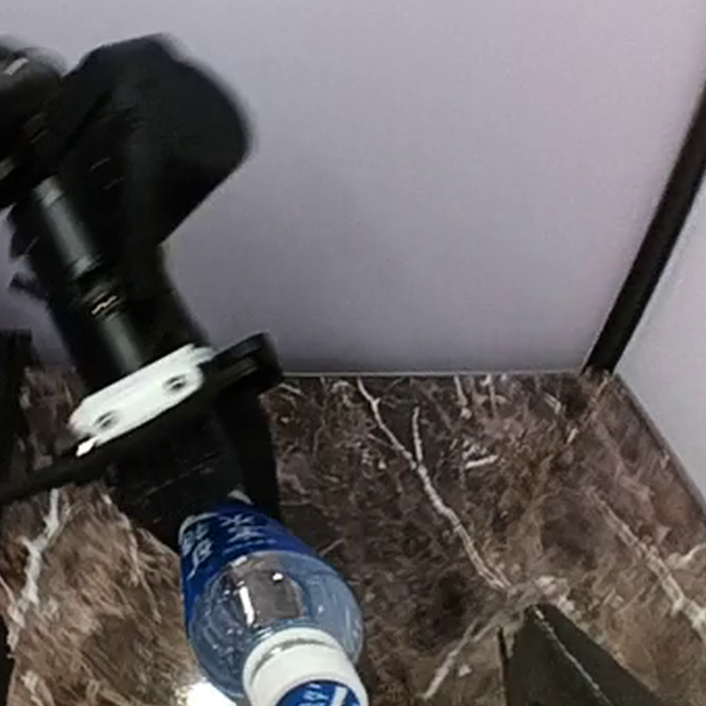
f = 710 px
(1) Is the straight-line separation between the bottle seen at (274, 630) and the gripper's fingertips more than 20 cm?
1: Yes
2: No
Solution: 2
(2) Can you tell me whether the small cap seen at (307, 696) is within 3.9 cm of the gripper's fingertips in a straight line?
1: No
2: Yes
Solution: 1
